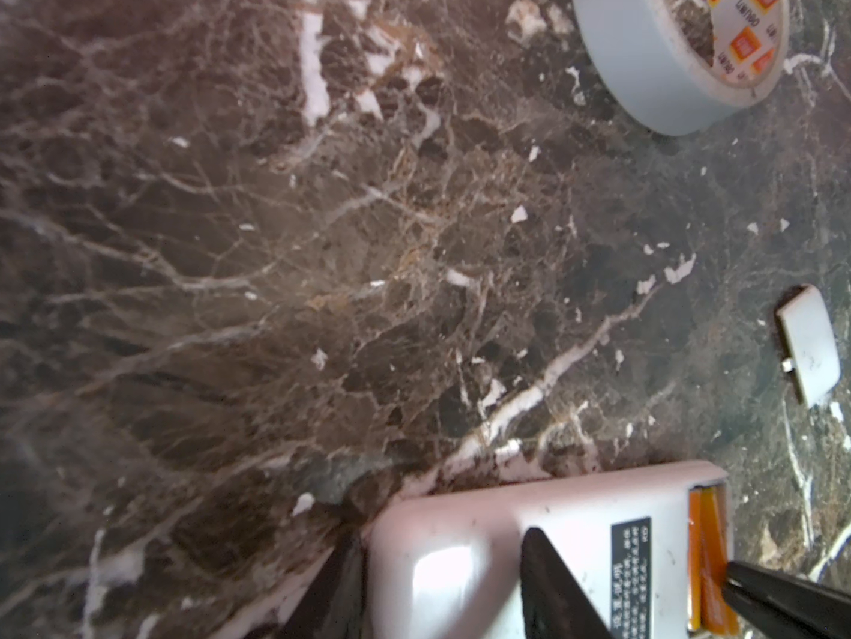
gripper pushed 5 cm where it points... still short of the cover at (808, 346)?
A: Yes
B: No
A: Yes
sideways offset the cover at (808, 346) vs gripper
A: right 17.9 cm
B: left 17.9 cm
A: right 17.9 cm
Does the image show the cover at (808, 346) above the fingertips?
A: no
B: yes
B: yes
